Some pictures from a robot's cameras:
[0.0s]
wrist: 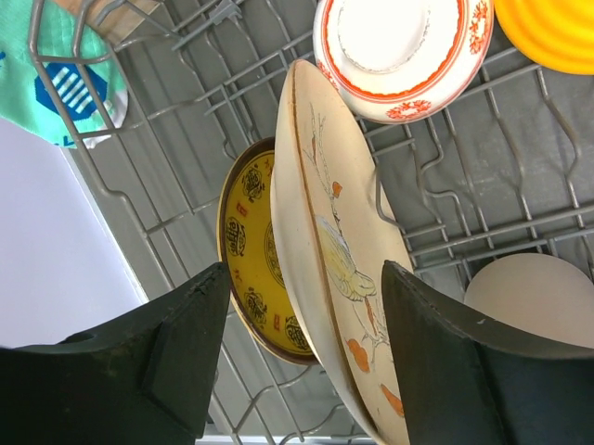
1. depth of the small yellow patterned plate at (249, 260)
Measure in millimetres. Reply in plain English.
The range from the camera to the small yellow patterned plate at (249, 260) is 212 mm.
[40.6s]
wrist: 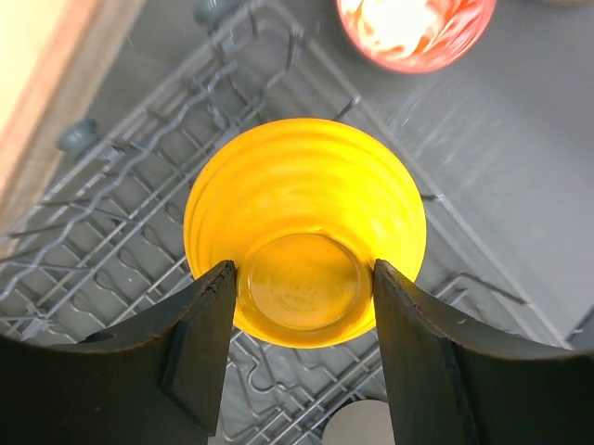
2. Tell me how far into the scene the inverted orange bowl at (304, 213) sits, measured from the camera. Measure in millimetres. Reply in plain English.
The z-distance from the camera to the inverted orange bowl at (304, 213) is 141 mm.
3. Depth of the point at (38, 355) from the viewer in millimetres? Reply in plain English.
In this image, the depth of the point at (38, 355) is roughly 43 mm.
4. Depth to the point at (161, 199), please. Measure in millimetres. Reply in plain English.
Seen from the camera, the point at (161, 199) lies at a depth of 317 mm.
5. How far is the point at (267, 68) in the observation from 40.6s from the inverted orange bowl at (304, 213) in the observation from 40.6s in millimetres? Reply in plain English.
A string stretched from the point at (267, 68) in the observation from 40.6s to the inverted orange bowl at (304, 213) in the observation from 40.6s would measure 215 mm.
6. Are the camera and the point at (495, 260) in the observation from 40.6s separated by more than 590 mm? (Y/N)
N
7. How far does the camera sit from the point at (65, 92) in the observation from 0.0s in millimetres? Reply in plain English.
The estimated depth of the point at (65, 92) in the observation from 0.0s from the camera is 285 mm.
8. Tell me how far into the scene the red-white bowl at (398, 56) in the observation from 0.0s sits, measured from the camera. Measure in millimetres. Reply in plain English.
The red-white bowl at (398, 56) in the observation from 0.0s has a depth from the camera of 192 mm.
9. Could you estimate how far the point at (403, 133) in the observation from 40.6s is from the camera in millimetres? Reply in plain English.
The distance from the camera to the point at (403, 133) in the observation from 40.6s is 324 mm.
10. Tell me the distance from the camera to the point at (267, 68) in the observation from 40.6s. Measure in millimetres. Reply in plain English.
From where the picture was taken, the point at (267, 68) in the observation from 40.6s is about 311 mm away.
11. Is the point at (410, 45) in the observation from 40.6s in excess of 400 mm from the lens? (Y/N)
N
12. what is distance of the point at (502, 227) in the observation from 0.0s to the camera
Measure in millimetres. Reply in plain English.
The image puts the point at (502, 227) in the observation from 0.0s at a depth of 265 mm.
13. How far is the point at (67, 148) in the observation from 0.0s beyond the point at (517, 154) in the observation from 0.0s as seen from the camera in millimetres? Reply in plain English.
The difference in camera distance, the point at (67, 148) in the observation from 0.0s minus the point at (517, 154) in the observation from 0.0s, is 194 mm.
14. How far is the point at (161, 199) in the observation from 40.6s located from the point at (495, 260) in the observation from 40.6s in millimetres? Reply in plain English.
distance from the point at (161, 199) in the observation from 40.6s to the point at (495, 260) in the observation from 40.6s is roughly 313 mm
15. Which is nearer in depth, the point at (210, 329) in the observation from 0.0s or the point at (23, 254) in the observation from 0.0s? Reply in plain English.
Looking at the point at (210, 329) in the observation from 0.0s and the point at (23, 254) in the observation from 0.0s, the camera sits closer to the point at (210, 329) in the observation from 0.0s.
